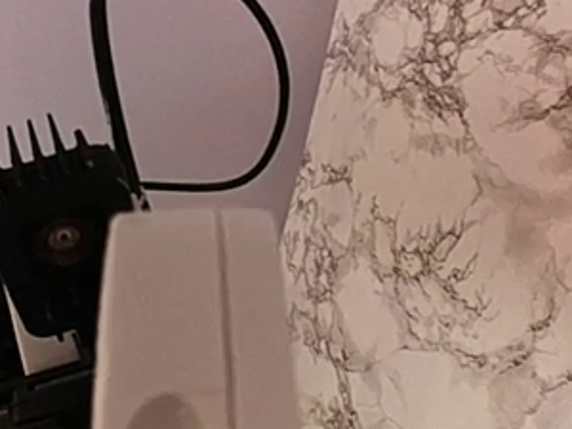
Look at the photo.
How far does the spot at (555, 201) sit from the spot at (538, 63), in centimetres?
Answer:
7.8 cm
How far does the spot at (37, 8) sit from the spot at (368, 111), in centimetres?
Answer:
41.9 cm
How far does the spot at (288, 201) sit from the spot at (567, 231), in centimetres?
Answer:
53.7 cm
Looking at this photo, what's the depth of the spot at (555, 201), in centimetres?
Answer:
28.9 cm
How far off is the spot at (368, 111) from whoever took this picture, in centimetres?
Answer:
56.3 cm
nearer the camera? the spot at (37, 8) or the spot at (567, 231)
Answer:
The spot at (567, 231)
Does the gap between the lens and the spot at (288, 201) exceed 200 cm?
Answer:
No
